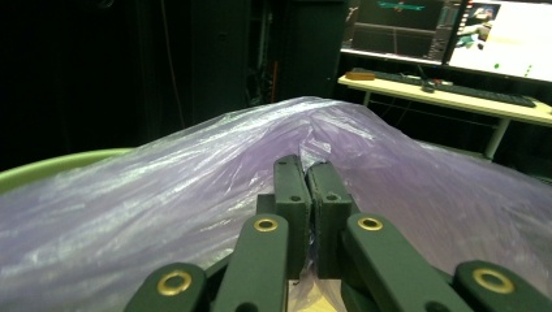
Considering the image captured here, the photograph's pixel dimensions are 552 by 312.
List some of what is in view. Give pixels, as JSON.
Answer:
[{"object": "film", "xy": [195, 189]}]

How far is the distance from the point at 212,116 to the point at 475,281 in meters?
1.623

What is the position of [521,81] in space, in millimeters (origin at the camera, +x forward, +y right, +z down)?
(1472, 1288, -393)

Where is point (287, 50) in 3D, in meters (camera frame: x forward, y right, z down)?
(1.840, 0.076, -0.691)

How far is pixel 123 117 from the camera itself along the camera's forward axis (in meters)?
1.389

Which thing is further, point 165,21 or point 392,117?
point 392,117

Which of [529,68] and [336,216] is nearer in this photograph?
[336,216]

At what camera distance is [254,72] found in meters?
1.929

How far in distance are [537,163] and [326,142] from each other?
6.408 ft

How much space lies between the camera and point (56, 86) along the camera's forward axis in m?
1.106

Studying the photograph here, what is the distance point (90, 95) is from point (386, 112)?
165.9cm

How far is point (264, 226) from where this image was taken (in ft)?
0.230

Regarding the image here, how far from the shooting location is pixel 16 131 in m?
1.023

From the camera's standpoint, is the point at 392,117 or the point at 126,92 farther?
the point at 392,117

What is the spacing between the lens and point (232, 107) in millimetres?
1592

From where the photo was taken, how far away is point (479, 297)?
0.163 ft

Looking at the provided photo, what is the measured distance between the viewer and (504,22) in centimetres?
141.3

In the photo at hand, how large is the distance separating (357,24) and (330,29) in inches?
8.23
